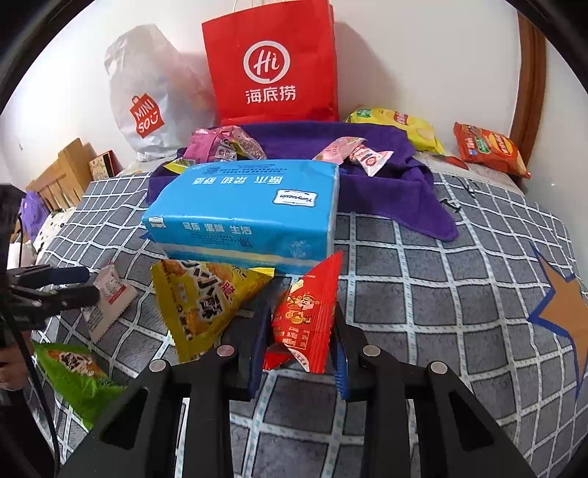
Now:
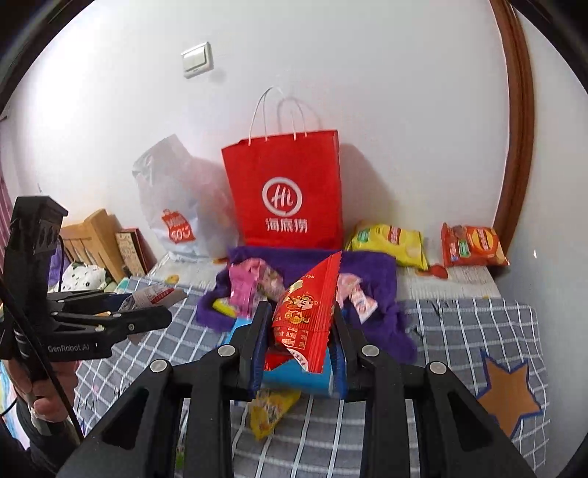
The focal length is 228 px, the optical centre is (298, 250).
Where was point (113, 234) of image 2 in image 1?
[87, 164]
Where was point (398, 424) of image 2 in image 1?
on the gripper
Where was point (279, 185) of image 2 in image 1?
[264, 49]
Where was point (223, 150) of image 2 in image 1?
[203, 24]
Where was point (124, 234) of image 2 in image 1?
[96, 159]
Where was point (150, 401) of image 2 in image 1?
on the gripper
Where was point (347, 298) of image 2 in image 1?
[349, 157]
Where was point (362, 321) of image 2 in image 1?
[372, 174]
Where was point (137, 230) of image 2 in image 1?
[110, 152]
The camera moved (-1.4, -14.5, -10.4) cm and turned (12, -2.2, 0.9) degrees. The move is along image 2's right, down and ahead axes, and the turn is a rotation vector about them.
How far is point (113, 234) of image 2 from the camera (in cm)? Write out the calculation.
In image 1: (87, 164)
Lens distortion: too large to triangulate
Depth ≈ 77.3 cm
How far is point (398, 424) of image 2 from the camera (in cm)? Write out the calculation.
In image 1: it moves with the camera, so can't triangulate
Depth ≈ 4.4 cm
